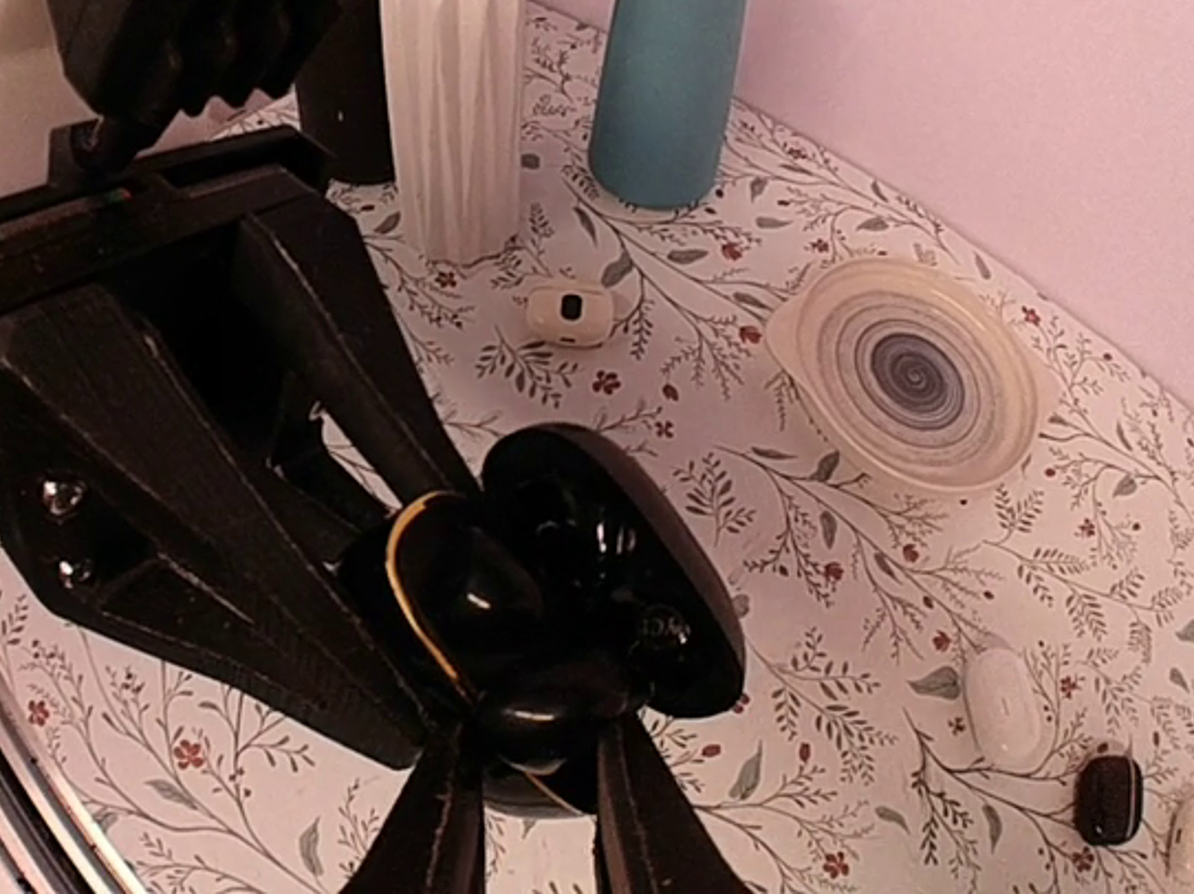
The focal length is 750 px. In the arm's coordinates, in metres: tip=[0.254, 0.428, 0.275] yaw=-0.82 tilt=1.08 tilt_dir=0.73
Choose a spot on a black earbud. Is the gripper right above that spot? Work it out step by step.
Black earbud: pixel (567, 701)
Spot straight below the gripper: (518, 815)
Gap right in the image ≈ 0.003 m
Gap up in the image ≈ 0.003 m
Image right, in the arm's axes = (cos(yaw), sin(yaw)) = (cos(-0.82), sin(-0.82)) = (0.682, -0.731)
Image up, in the arm's axes = (-sin(yaw), cos(yaw)) = (0.731, 0.682)
Move = gap right * image right + gap up * image up = 0.003 * (0.682, -0.731) + 0.003 * (0.731, 0.682) = (0.004, 0.000) m
New position = tip + move = (0.254, 0.428) + (0.004, 0.000) = (0.258, 0.428) m
Distance to move = sqrt(0.004^2 + 0.000^2) = 0.004 m
Lined up (within 0.02 m)? 0.004 < 0.02, so yes
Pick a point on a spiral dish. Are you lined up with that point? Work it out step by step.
Spiral dish: pixel (917, 373)
Spot straight below the gripper: (518, 815)
Gap right in the image ≈ 0.265 m
Gap up in the image ≈ 0.246 m
Image right, in the arm's axes = (cos(yaw), sin(yaw)) = (cos(-0.82), sin(-0.82)) = (0.682, -0.731)
Image up, in the arm's axes = (-sin(yaw), cos(yaw)) = (0.731, 0.682)
Move = gap right * image right + gap up * image up = 0.265 * (0.682, -0.731) + 0.246 * (0.731, 0.682) = (0.361, -0.026) m
New position = tip + move = (0.254, 0.428) + (0.361, -0.026) = (0.615, 0.402) m
Distance to move = sqrt(0.361^2 + (-0.026)^2) = 0.362 m
Lined up (within 0.02 m)? 0.362 >= 0.02, so no
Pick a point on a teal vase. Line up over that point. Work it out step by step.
Teal vase: pixel (668, 49)
Spot straight below the gripper: (518, 815)
Gap right in the image ≈ 0.095 m
Gap up in the image ≈ 0.396 m
Image right, in the arm's axes = (cos(yaw), sin(yaw)) = (cos(-0.82), sin(-0.82)) = (0.682, -0.731)
Image up, in the arm's axes = (-sin(yaw), cos(yaw)) = (0.731, 0.682)
Move = gap right * image right + gap up * image up = 0.095 * (0.682, -0.731) + 0.396 * (0.731, 0.682) = (0.354, 0.201) m
New position = tip + move = (0.254, 0.428) + (0.354, 0.201) = (0.608, 0.629) m
Distance to move = sqrt(0.354^2 + 0.201^2) = 0.407 m
Lined up before the move (within 0.02 m)? 0.407 >= 0.02, so no
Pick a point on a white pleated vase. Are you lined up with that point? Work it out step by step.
White pleated vase: pixel (452, 58)
Spot straight below the gripper: (518, 815)
Gap right in the image ≈ -0.034 m
Gap up in the image ≈ 0.335 m
Image right, in the arm's axes = (cos(yaw), sin(yaw)) = (cos(-0.82), sin(-0.82)) = (0.682, -0.731)
Image up, in the arm's axes = (-sin(yaw), cos(yaw)) = (0.731, 0.682)
Move = gap right * image right + gap up * image up = -0.034 * (0.682, -0.731) + 0.335 * (0.731, 0.682) = (0.222, 0.253) m
New position = tip + move = (0.254, 0.428) + (0.222, 0.253) = (0.476, 0.681) m
Distance to move = sqrt(0.222^2 + 0.253^2) = 0.337 m
Lined up (within 0.02 m)? 0.337 >= 0.02, so no
